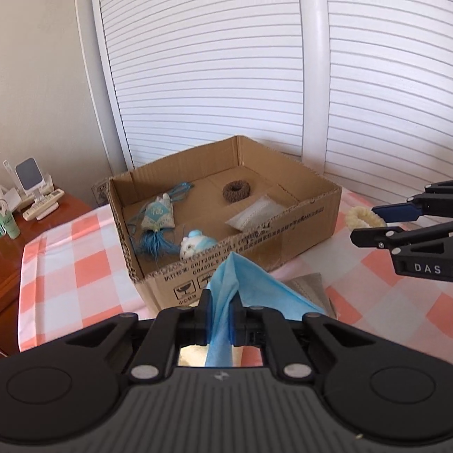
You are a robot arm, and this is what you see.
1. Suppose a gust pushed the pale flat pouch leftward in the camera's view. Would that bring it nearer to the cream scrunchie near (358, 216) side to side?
No
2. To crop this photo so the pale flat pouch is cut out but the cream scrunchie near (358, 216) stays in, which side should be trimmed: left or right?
Left
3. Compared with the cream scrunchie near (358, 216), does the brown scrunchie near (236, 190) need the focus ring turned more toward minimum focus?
No
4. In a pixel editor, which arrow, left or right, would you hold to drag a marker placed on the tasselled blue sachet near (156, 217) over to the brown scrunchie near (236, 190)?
Right
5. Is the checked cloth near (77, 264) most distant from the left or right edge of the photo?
Right
